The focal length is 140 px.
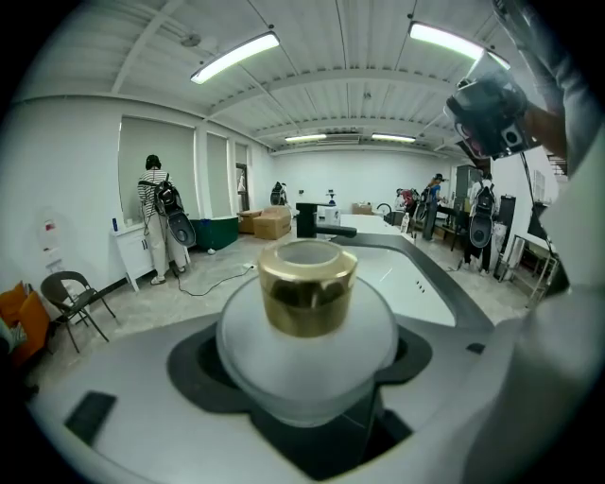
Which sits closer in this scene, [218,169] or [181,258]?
[181,258]

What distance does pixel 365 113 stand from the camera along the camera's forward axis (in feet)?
7.93

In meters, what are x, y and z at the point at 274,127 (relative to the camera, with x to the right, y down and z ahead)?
(-0.776, -3.036, 3.166)

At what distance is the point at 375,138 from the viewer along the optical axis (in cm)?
356.4

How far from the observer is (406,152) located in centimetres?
361.9

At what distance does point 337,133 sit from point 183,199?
418.6 cm

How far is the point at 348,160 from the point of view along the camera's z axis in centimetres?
417.3

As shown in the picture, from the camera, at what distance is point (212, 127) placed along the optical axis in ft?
7.59

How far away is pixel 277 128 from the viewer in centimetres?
316.0

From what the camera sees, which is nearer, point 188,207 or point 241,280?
point 241,280

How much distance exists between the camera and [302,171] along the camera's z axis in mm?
4642

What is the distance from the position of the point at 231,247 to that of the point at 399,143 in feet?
18.02

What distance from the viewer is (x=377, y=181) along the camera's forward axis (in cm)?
418.4

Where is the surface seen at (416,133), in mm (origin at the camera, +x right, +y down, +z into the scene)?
(2858, -2740, 2548)

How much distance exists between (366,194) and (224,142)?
14.445 ft

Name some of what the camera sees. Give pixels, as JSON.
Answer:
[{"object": "round frosted-white bottle", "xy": [308, 354]}, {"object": "gold cap", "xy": [308, 286]}]

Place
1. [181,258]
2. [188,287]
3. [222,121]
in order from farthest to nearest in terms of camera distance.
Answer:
[222,121]
[181,258]
[188,287]

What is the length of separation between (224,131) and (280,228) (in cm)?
273.4
